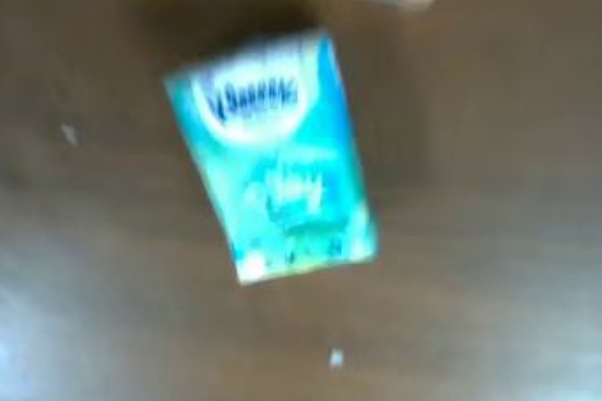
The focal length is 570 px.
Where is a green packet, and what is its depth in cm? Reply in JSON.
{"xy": [257, 101], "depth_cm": 18.8}
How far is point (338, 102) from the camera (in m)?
0.19
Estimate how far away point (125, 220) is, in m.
0.24
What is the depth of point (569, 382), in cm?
27.7
